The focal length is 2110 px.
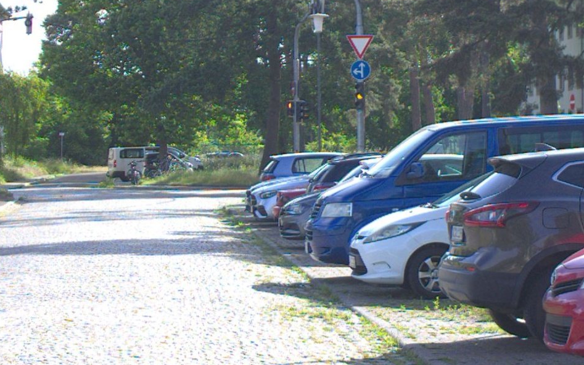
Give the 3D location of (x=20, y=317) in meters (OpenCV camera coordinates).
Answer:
(-2.51, 1.24, 19.54)

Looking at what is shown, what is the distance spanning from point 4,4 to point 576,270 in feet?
187

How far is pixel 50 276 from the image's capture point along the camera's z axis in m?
25.7

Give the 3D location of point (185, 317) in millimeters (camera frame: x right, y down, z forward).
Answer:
(-990, 1258, 19766)

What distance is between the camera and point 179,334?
17589mm

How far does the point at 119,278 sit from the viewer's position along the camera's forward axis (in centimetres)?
2569

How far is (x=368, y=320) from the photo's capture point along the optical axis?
20180 mm

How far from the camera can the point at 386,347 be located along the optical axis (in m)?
17.7

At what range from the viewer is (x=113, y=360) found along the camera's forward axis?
15200 millimetres

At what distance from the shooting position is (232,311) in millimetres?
20853

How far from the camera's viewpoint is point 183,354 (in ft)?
51.7

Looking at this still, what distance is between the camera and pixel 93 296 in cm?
2233

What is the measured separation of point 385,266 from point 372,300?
399 millimetres

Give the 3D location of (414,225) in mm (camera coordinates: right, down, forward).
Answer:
(1323, 460, 22870)
